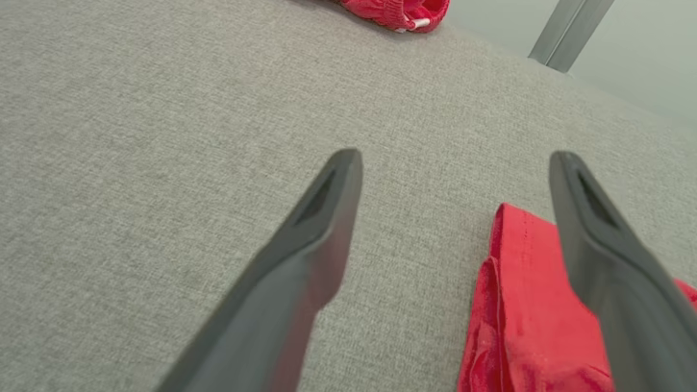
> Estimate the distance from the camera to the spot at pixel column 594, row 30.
651 mm
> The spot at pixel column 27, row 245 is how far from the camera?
199 mm
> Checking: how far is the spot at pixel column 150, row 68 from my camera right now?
275 mm
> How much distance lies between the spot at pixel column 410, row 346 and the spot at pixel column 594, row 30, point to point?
656 mm
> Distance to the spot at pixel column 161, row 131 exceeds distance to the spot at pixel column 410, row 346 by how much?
48 mm
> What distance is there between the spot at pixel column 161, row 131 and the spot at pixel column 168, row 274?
80 mm
